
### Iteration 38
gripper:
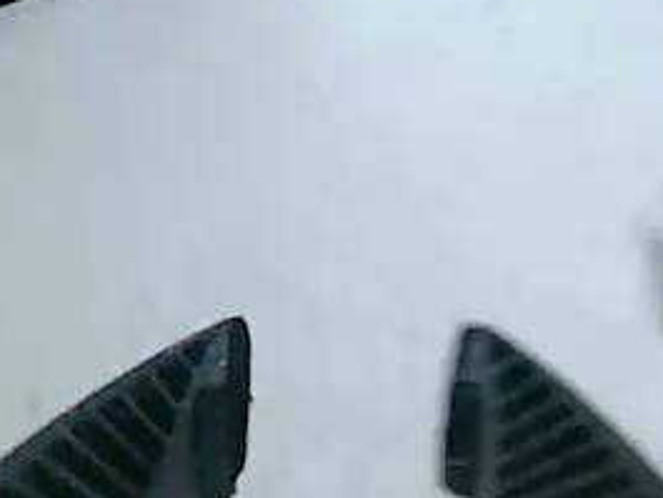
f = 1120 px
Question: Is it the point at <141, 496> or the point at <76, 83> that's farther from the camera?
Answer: The point at <76, 83>.

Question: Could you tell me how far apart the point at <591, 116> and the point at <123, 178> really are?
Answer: 15.4 cm.

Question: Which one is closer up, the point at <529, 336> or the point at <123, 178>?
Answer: The point at <529, 336>.

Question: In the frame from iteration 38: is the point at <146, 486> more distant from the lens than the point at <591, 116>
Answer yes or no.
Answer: No.


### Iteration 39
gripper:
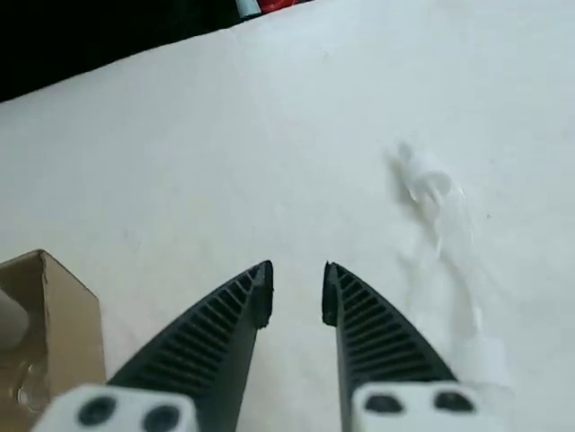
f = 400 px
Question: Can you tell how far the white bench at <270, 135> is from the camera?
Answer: 30.2 cm.

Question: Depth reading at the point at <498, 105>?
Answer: 29.2 cm.

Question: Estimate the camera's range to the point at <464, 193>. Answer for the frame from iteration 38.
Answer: 34.0 cm.

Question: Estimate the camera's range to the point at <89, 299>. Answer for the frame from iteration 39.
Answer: 21.9 cm.

